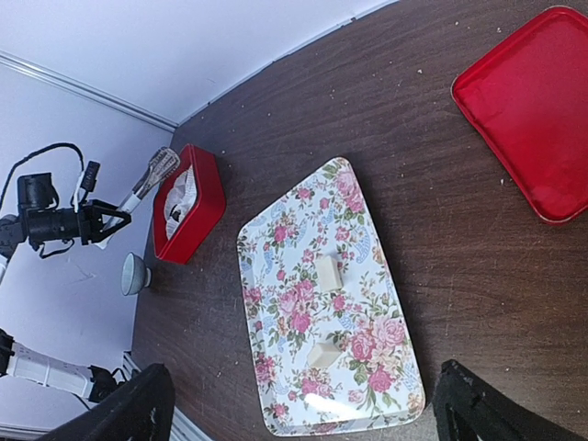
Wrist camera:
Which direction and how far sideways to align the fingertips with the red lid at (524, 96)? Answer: 21.5 cm right
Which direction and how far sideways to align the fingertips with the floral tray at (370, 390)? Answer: 6.8 cm right
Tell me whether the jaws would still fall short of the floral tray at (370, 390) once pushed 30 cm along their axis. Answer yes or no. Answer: no
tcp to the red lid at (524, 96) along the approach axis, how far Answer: about 19.6 cm
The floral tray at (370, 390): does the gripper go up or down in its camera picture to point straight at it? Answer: down
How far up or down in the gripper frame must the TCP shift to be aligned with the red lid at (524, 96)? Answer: 10.3 cm up
